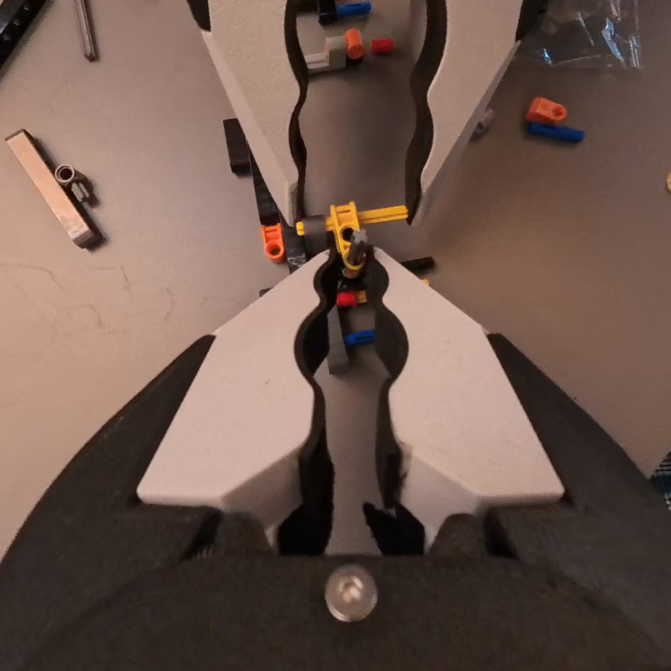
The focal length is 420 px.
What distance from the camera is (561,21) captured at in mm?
180

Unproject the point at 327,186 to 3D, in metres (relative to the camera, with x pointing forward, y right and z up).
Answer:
(0.175, -0.003, 0.064)

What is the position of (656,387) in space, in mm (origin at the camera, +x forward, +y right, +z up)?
(172, 133, -20)

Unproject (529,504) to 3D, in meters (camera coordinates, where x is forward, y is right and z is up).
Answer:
(0.064, 0.029, -0.024)

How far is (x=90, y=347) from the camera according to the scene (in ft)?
0.559

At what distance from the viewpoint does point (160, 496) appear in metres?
0.067

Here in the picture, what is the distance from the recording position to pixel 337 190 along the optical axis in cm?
17.5

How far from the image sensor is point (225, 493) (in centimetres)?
6.7

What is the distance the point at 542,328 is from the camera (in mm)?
173

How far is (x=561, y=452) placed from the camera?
70 millimetres

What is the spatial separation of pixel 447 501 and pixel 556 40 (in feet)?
0.708

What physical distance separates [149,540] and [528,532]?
0.052m

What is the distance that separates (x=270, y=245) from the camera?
0.547ft

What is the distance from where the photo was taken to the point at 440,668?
4.6 cm

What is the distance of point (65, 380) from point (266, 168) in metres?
0.114
